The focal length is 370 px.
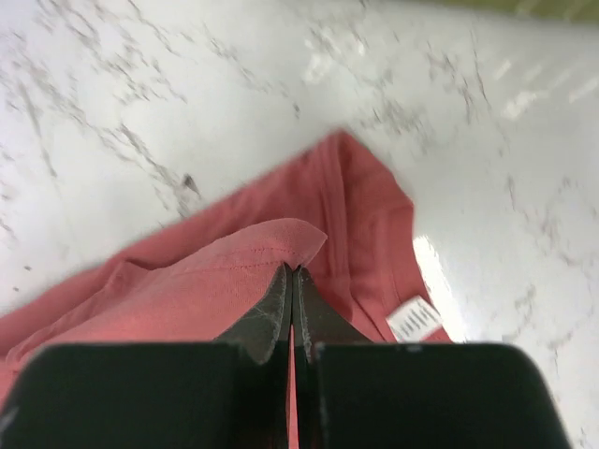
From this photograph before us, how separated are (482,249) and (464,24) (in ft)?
0.467

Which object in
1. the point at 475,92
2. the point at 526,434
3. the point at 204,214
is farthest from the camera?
the point at 204,214

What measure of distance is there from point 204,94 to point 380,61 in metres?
0.125

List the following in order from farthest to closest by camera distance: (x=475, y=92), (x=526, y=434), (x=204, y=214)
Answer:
(x=204, y=214)
(x=475, y=92)
(x=526, y=434)

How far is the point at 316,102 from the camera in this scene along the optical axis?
249mm

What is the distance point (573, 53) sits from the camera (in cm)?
21.7

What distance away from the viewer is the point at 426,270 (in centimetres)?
24.1

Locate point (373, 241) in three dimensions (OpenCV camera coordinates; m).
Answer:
(0.051, 0.011, 0.243)

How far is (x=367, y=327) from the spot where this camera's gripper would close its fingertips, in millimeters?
119

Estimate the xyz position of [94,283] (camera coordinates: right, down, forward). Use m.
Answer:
(-0.161, 0.046, 0.287)

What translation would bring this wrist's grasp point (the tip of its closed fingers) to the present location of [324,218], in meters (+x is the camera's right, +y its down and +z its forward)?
(0.019, -0.025, 0.092)

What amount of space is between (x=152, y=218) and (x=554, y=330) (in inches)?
11.27

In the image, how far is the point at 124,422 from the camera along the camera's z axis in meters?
0.030

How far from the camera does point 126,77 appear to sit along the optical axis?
0.906 ft

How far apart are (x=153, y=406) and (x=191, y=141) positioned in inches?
10.18

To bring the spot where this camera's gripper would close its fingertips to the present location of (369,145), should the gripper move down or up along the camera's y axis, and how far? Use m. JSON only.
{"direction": "up", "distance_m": 0.074}

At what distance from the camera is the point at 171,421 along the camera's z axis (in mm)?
30

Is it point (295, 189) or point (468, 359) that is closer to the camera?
point (468, 359)

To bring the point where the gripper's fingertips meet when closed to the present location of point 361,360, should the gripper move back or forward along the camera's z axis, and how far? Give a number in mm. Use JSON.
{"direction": "back", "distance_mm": 116}

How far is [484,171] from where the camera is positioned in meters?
0.231

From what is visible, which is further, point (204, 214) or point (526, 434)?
point (204, 214)

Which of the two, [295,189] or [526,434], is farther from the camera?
[295,189]

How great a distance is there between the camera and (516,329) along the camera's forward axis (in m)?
0.232

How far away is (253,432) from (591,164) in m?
0.258

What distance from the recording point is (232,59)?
25.9 cm

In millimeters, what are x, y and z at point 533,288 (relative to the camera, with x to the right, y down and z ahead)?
(148, 40, 229)

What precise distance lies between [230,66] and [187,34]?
0.042 m
